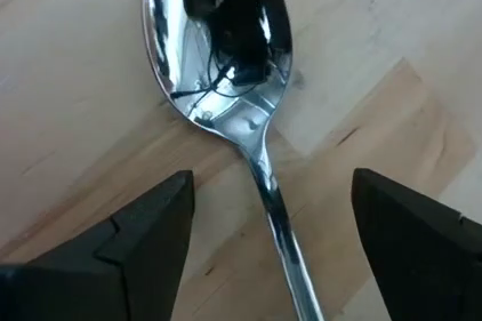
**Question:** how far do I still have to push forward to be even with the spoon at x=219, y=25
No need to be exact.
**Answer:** 6 mm

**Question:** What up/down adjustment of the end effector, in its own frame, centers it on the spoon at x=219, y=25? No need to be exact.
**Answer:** 45 mm up

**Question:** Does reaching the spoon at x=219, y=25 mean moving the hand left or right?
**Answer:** left

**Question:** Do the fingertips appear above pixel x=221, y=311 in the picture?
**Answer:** yes

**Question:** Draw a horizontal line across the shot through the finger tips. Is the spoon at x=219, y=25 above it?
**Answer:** yes

